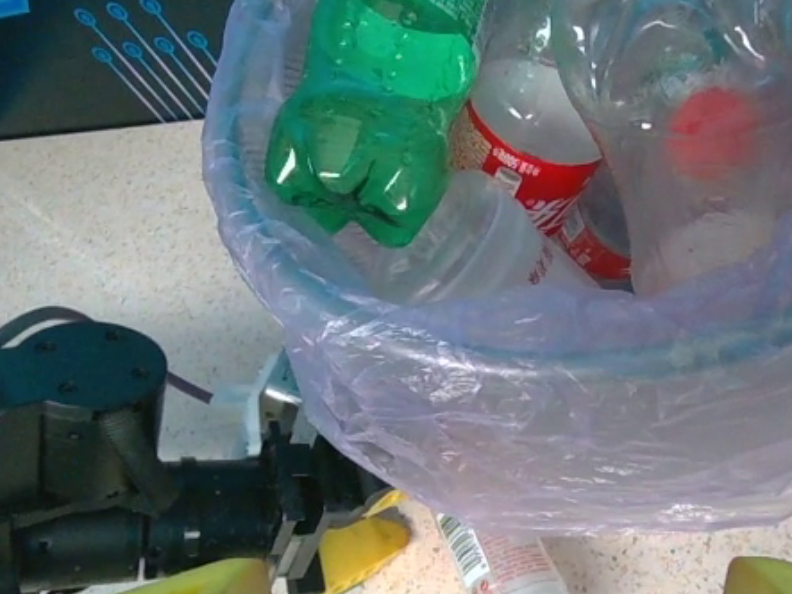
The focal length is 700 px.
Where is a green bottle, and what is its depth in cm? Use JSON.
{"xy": [358, 147], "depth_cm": 22.4}
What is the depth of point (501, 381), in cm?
15.6
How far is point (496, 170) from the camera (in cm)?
26.9
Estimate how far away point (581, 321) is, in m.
0.16
